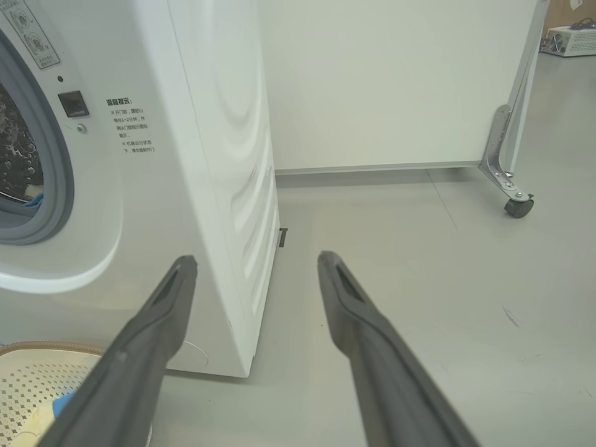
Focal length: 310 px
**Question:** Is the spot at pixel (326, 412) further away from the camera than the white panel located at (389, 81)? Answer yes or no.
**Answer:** no

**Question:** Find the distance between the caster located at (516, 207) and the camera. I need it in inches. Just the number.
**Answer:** 33.1

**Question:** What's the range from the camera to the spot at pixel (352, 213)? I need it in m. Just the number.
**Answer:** 0.912

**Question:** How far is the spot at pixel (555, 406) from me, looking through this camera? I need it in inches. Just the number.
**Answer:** 19.1

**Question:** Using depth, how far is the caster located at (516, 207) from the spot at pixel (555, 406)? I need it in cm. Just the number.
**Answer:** 50.3

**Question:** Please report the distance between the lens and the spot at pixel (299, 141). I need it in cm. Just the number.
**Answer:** 92.9

